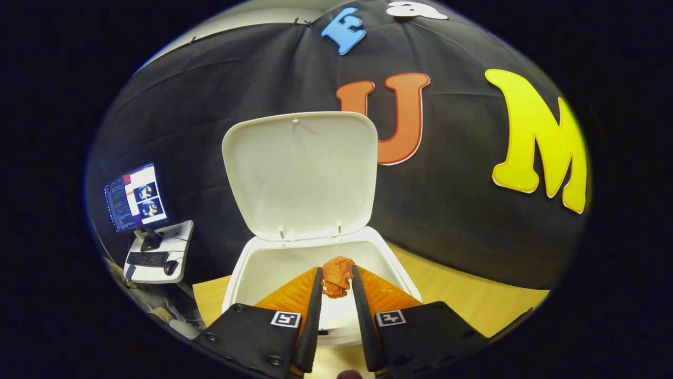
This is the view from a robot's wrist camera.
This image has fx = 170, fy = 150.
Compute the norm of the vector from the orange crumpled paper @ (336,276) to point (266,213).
15.2 cm

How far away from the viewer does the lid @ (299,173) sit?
21.0 cm

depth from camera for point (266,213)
22.9 cm

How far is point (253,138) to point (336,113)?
10.4 cm

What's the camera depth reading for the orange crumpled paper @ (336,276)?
12.9 cm

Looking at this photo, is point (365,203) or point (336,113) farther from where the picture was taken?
Point (365,203)

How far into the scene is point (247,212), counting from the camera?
22.0 cm

